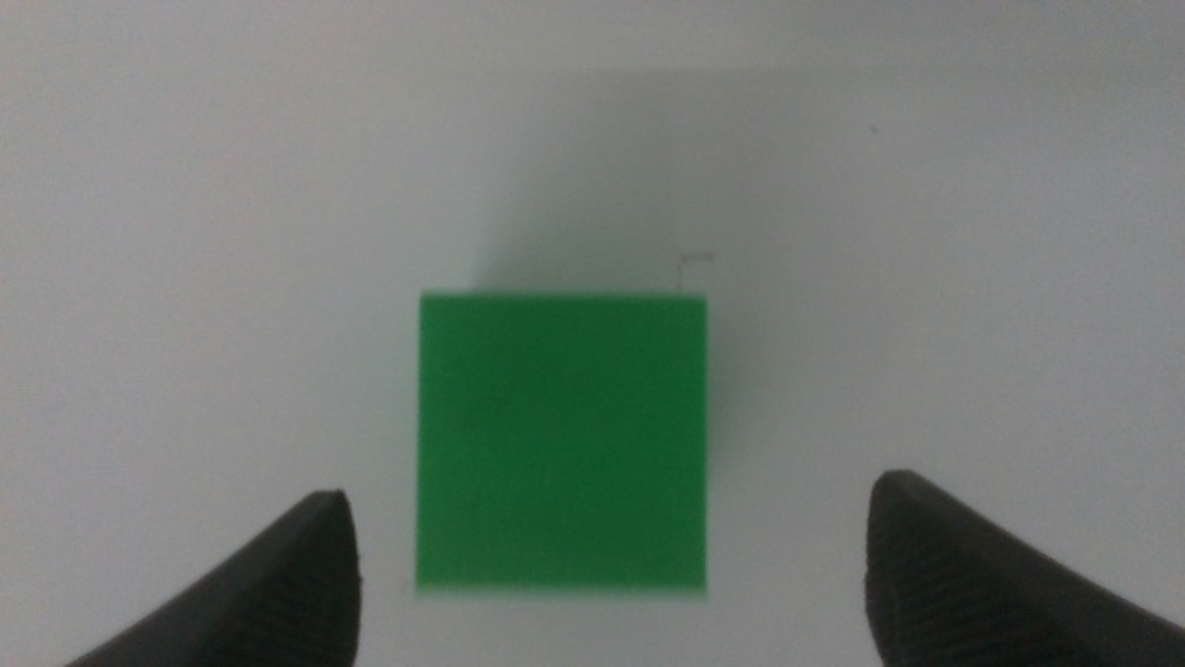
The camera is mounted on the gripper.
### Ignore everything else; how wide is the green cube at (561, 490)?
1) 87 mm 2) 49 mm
2

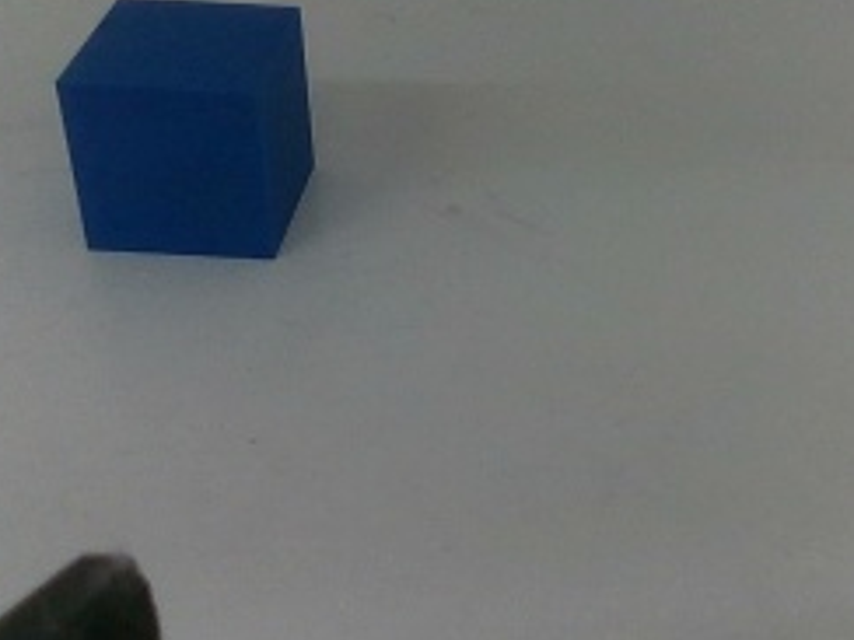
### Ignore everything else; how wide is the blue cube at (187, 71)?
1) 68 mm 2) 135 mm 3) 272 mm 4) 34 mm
1

